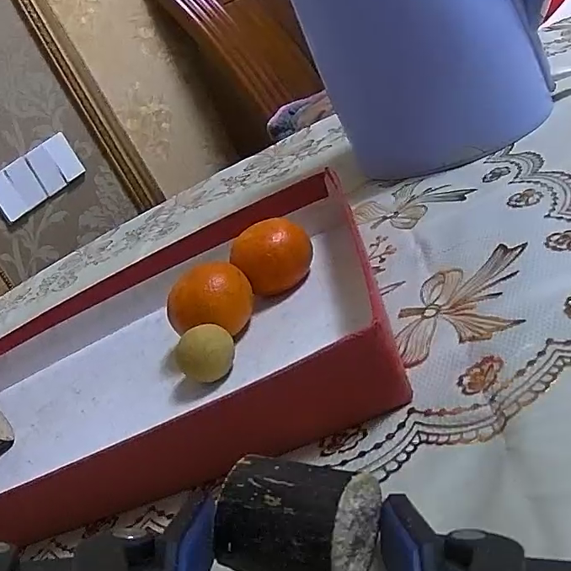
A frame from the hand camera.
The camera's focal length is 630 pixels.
If the box drawn around the small yellow fruit at [205, 354] is expanded until it covers the lavender-blue kettle too, which vertical edge of the box stays where it was, the left or right one?
=> Left.
Cropping slivers off the image's upper edge, which object is lost sooner, the dark sugarcane chunk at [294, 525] or the small yellow fruit at [205, 354]?
=> The small yellow fruit.
Suppose the image is mirrored top-to-bottom; is the dark sugarcane chunk then positioned higher in it than the lavender-blue kettle?
=> Yes.
Which way should the lavender-blue kettle slide to get closer to the centre of the photo, right or left?
=> Left.
Would the dark sugarcane chunk need a longer hook than the lavender-blue kettle to pull it in to the camera?
=> No.
Cutting away the image from the bottom up, is the small yellow fruit at [205, 354] gone before the lavender-blue kettle?
=> Yes.
